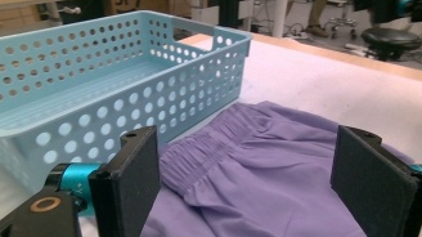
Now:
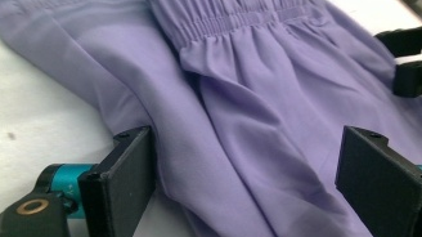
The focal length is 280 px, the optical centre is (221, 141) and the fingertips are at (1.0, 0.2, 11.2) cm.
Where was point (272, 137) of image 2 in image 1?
[241, 224]
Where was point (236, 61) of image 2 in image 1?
[214, 188]
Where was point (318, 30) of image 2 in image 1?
[265, 134]
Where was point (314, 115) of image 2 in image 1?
[273, 195]
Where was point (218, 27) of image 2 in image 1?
[198, 175]
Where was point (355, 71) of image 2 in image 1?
[300, 148]
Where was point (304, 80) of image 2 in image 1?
[263, 174]
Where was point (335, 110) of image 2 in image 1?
[290, 183]
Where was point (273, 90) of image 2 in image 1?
[240, 195]
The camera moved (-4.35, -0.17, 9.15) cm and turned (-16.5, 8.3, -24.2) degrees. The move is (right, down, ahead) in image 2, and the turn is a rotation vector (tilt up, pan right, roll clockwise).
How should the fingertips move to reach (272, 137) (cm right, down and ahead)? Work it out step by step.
Same point in image 1: (241, 224)
Lens distortion: small
With the camera's turn undone = (241, 224) rotated by (16.5, -8.3, 24.2) degrees = (183, 136)
Parallax in x = 183 - 272 = -89 px
Pixels from centre = 183 - 221 = -38 px
Depth = (focal length * move right - pixels from centre * move ahead) / parallax = (280 * (-4.35) - (-38) * 9.15) / (-89) = (-1218 - (-347.7)) / (-89) = -870.3 / (-89) = 9.8 cm
Right of the camera = (x - centre x) * depth / focal length = (272 - 221) * 9.8 / 280 = 1.8 cm
Down from the camera = (y - centre y) * depth / focal length = (137 - 141) * 9.8 / 280 = -0.1 cm
From the fingertips = (right, down, depth) - fingertips = (1.8, -0.1, 9.8) - (1.0, 0.2, 11.2) = (0.8, -0.3, -1.4) cm
Between the fingers? yes
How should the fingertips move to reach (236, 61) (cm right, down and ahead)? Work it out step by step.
Same point in image 1: (214, 188)
Lens distortion: small
With the camera's turn undone = (214, 188) rotated by (16.5, -8.3, 24.2) degrees = (172, 93)
Parallax in x = 172 - 236 = -64 px
Pixels from centre = 172 - 221 = -49 px
Depth = (focal length * move right - pixels from centre * move ahead) / parallax = (280 * (-4.35) - (-49) * 9.15) / (-64) = (-1218 - (-448.35)) / (-64) = -769.65 / (-64) = 12.0 cm
Right of the camera = (x - centre x) * depth / focal length = (236 - 221) * 12.0 / 280 = 0.6 cm
Down from the camera = (y - centre y) * depth / focal length = (61 - 141) * 12.0 / 280 = -3.4 cm
From the fingertips = (right, down, depth) - fingertips = (0.6, -3.4, 12.0) - (1.0, 0.2, 11.2) = (-0.4, -3.6, 0.8) cm
Between the fingers? no
